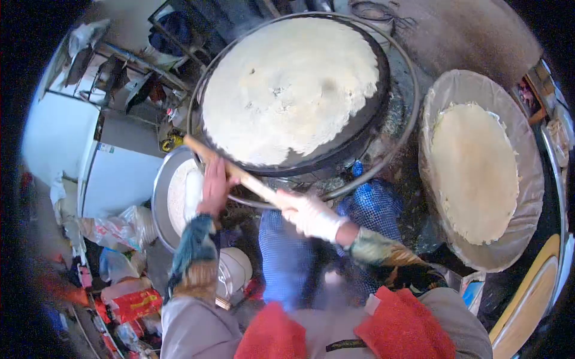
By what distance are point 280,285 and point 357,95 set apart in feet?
1.787

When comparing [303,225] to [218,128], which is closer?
[303,225]

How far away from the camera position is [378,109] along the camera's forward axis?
0.391 metres

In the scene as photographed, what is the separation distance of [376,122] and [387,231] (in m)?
0.259

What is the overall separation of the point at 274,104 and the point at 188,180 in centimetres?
59.6

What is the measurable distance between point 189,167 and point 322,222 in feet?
2.629

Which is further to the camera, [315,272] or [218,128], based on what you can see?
[218,128]

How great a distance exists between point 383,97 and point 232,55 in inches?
21.96

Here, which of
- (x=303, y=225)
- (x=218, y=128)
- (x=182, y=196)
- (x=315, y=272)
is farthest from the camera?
(x=182, y=196)

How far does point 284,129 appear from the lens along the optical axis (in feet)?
1.451

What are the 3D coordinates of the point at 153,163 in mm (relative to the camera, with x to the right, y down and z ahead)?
(-1096, -204, 1040)

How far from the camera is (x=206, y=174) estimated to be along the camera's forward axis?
17.13 inches

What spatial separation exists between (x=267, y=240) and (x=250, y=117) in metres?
0.365

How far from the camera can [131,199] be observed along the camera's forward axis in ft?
3.198

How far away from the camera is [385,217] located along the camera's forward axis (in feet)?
1.319

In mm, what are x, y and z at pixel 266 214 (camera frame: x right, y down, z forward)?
(-106, 74, 572)

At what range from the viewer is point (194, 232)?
33.4cm

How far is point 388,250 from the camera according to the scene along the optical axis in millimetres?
293

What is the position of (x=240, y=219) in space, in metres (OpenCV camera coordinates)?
(-0.280, 0.132, 0.832)

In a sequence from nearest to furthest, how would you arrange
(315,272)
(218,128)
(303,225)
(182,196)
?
1. (303,225)
2. (315,272)
3. (218,128)
4. (182,196)

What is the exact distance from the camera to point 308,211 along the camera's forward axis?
0.350m

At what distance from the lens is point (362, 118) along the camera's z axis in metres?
0.396
